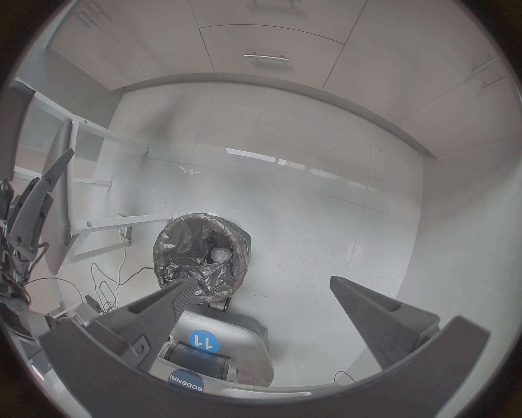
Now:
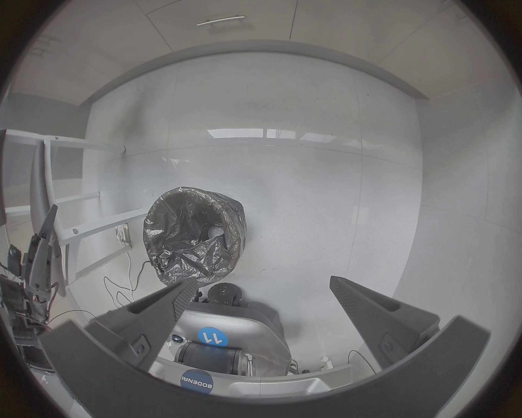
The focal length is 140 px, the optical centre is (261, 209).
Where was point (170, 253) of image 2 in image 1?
[176, 267]
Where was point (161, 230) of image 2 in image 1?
[174, 245]
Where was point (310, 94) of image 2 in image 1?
[328, 143]
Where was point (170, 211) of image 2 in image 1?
[186, 230]
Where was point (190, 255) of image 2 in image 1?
[195, 273]
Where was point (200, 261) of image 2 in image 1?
[204, 280]
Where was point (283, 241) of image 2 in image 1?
[278, 273]
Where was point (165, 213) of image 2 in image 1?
[181, 231]
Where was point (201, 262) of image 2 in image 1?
[204, 281]
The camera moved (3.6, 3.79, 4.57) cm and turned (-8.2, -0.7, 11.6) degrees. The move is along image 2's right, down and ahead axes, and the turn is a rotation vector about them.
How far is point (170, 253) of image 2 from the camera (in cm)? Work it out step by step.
Same point in image 1: (176, 267)
Lens distortion: too large to triangulate
Estimated depth ~ 30.5 cm
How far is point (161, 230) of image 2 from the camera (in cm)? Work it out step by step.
Same point in image 1: (174, 245)
Lens distortion: too large to triangulate
Estimated depth ~ 29.2 cm
